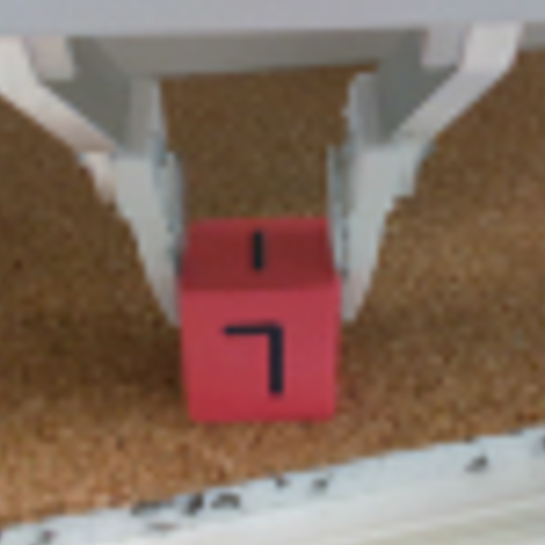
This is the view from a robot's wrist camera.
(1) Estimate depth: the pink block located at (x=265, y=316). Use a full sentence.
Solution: From the lens, the pink block located at (x=265, y=316) is about 168 millimetres away.
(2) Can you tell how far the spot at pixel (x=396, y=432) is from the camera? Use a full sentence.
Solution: The image puts the spot at pixel (x=396, y=432) at a depth of 171 millimetres.
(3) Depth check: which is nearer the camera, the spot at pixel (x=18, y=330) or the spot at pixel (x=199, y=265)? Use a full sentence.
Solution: Checking the spot at pixel (x=18, y=330) against the spot at pixel (x=199, y=265), the one with less depth is the spot at pixel (x=199, y=265).
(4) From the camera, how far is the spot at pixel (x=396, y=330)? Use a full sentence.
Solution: From where the picture was taken, the spot at pixel (x=396, y=330) is about 203 millimetres away.
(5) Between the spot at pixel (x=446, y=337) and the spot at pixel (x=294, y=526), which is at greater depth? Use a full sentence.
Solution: Of the pair the spot at pixel (x=446, y=337) and the spot at pixel (x=294, y=526), the one farther out is the spot at pixel (x=446, y=337).
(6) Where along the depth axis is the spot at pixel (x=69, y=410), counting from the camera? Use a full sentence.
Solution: The image puts the spot at pixel (x=69, y=410) at a depth of 177 millimetres.
